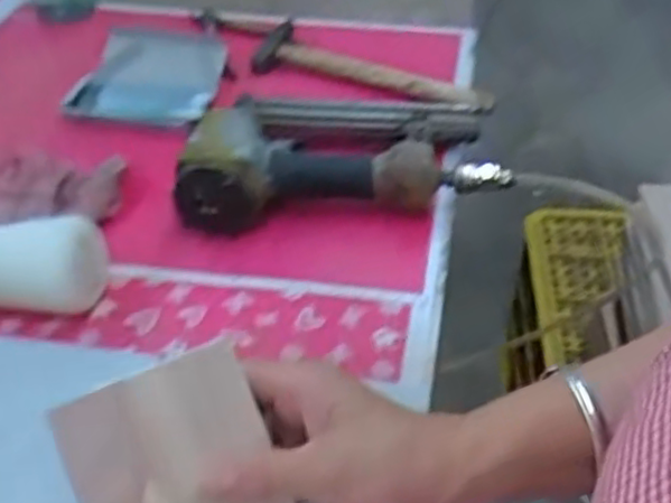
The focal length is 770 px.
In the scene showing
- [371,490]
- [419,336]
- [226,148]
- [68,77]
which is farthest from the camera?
[68,77]

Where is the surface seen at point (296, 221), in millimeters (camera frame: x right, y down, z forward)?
(-30, -23, 595)

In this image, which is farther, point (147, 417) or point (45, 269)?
point (45, 269)

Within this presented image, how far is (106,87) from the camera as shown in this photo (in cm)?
75.2

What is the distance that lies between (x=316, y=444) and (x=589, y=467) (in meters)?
0.13

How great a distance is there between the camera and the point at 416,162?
0.58 meters

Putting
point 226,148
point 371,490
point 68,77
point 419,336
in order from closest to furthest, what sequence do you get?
point 371,490
point 419,336
point 226,148
point 68,77

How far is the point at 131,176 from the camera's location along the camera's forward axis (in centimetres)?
67.3

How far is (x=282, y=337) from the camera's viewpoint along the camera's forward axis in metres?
0.52

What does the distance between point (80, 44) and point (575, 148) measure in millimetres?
1565

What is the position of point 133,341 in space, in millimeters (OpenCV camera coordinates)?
(-134, 60, 524)

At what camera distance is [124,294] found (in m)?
0.56

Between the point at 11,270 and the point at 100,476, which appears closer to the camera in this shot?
the point at 100,476

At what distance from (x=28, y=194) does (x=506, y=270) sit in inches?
38.14

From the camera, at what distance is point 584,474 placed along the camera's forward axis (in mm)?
367

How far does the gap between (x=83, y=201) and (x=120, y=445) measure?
0.30 m

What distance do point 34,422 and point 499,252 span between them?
40.62 inches

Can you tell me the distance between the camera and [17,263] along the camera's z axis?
1.744 feet

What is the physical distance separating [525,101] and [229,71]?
4.356 ft

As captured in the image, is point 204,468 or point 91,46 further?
point 91,46

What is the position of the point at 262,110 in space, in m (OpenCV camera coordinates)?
(-0.062, -0.122, 0.670)

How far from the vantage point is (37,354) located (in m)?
0.50

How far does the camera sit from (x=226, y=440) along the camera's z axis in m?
0.36
